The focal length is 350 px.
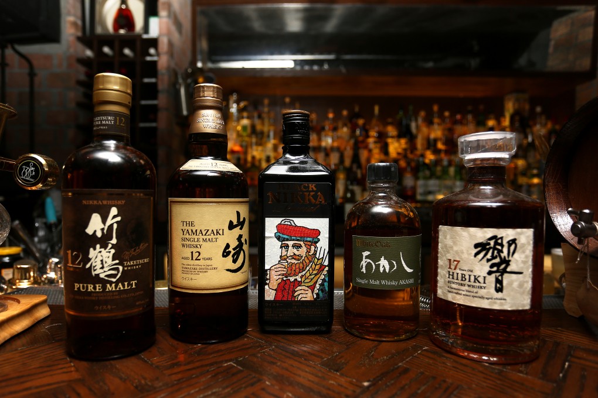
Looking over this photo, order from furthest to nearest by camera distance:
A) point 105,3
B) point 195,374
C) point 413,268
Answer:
1. point 105,3
2. point 413,268
3. point 195,374

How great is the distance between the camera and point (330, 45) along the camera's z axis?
1876mm

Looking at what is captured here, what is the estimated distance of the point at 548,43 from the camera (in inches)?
72.6

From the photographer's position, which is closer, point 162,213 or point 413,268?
point 413,268

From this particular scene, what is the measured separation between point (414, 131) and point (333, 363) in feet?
6.27

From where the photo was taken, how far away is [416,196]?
2.02 meters

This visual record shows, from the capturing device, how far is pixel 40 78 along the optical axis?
181cm

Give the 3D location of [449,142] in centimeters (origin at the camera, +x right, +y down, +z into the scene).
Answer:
(92, -34, 214)

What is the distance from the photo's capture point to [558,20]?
1.84m

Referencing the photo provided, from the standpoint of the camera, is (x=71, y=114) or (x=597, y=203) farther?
(x=71, y=114)

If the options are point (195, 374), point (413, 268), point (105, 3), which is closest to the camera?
point (195, 374)

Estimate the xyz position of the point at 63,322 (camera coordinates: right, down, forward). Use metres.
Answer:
(-0.40, 0.21, 0.59)

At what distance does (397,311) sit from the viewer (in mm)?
552

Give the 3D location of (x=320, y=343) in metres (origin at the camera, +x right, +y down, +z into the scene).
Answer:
(0.03, 0.22, 0.53)

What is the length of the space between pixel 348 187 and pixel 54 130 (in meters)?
1.62

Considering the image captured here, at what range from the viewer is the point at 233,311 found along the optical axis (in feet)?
1.82

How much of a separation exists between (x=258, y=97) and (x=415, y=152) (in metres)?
1.02

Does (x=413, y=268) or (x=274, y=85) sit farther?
(x=274, y=85)

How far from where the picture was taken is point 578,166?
0.57 metres

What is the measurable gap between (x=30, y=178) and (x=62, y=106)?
161 centimetres

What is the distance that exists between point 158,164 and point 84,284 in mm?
1413

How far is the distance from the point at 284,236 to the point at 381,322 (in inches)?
8.0

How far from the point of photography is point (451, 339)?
0.50 meters
